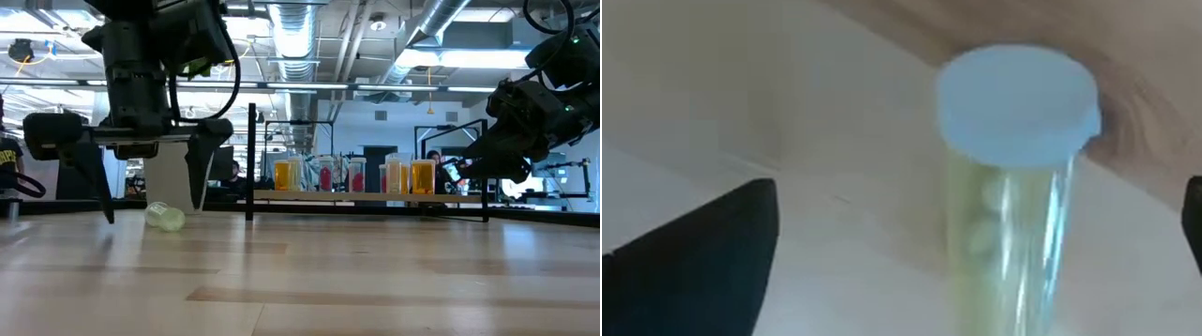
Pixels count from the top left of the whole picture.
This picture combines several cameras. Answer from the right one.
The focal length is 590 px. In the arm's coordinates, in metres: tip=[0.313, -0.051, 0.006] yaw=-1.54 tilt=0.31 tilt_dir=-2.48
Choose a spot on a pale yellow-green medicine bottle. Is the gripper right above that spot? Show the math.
Pale yellow-green medicine bottle: at (1008, 233)
Going straight down, the gripper lands at: (970, 174)
Offset right in the picture: about 0.008 m
Offset up in the picture: about -0.017 m
Picture right, in the arm's axes = (cos(yaw), sin(yaw)) = (cos(-1.54), sin(-1.54)) = (0.031, -1.000)
Picture up, in the arm's axes = (-sin(yaw), cos(yaw)) = (1.000, 0.031)
Move = offset right * picture right + offset up * picture up = 0.008 * (0.031, -1.000) + (-0.017) * (1.000, 0.031) = (-0.017, -0.009) m
New position = tip + move = (0.313, -0.051) + (-0.017, -0.009) = (0.296, -0.060) m
Length of the move = sqrt((-0.017)^2 + (-0.009)^2) = 0.019 m
Lined up (within 0.02 m)? 0.019 < 0.02, so yes
